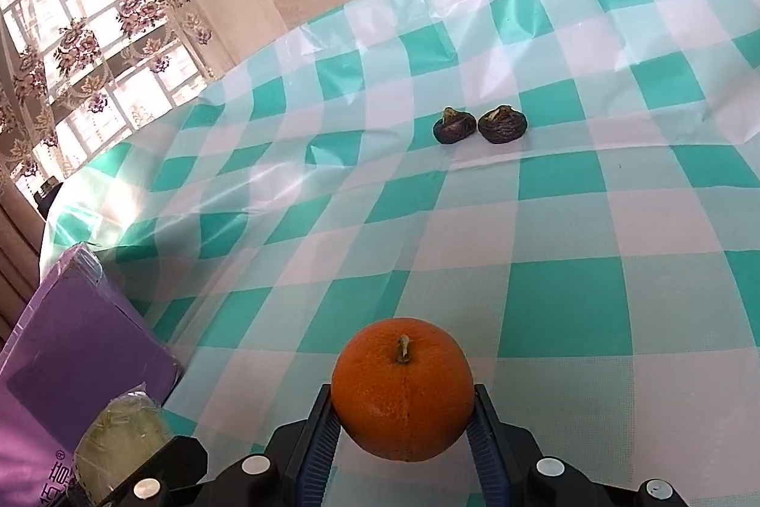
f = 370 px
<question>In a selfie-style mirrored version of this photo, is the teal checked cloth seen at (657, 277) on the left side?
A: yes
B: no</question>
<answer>A</answer>
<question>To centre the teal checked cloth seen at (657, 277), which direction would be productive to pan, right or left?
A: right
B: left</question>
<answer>A</answer>
